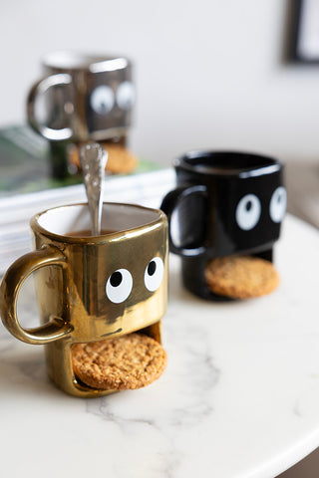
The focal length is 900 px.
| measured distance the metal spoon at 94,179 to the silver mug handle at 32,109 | 26.8 centimeters |
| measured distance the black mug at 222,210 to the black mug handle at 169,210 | 4.7 centimeters |
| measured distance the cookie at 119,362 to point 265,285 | 15.7 centimeters |
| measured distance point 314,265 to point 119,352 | 23.3 centimeters |
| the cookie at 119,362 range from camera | 57.9 centimeters |
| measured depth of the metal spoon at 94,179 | 61.3 centimeters |
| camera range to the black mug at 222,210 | 66.4 centimeters |
